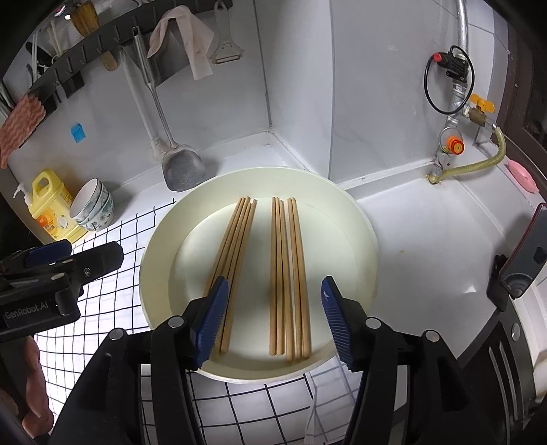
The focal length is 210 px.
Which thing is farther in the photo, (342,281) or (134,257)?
(134,257)

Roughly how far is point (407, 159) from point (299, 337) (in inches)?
15.21

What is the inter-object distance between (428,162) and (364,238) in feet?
1.042

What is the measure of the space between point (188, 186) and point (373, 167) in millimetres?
374

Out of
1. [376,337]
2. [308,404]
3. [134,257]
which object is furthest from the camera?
[134,257]

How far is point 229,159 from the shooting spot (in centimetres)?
48.5

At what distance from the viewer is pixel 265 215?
1.073ft

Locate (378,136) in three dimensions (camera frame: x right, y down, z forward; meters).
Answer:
(0.168, -0.155, 0.283)

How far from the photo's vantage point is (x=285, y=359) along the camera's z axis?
0.198 meters

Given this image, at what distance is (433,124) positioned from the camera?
0.962ft

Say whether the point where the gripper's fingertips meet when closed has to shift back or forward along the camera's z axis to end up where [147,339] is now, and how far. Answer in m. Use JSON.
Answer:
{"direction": "back", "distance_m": 0.064}

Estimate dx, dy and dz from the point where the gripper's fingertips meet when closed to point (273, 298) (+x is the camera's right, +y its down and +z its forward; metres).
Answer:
(-0.002, 0.041, 0.114)

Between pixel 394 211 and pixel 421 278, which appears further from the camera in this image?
pixel 394 211

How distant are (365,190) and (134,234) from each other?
0.455 m

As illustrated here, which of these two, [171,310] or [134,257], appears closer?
[171,310]

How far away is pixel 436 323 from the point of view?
0.692 feet

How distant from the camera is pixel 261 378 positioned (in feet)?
0.484

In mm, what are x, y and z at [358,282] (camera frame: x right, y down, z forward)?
(104, 62, 242)

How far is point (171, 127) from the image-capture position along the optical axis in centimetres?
39.1

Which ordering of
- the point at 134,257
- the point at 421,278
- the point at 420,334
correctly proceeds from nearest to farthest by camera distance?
the point at 420,334 → the point at 421,278 → the point at 134,257

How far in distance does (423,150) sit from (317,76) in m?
0.297

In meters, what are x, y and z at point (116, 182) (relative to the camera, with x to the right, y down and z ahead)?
(-0.413, -0.131, 0.423)

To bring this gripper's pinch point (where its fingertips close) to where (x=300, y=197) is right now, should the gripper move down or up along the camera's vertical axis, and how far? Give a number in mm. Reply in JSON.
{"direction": "up", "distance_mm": 93}

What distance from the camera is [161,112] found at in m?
0.312

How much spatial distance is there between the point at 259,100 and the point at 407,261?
45.4 cm

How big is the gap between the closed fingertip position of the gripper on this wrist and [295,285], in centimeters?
12.5

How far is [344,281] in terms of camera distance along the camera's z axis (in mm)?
249
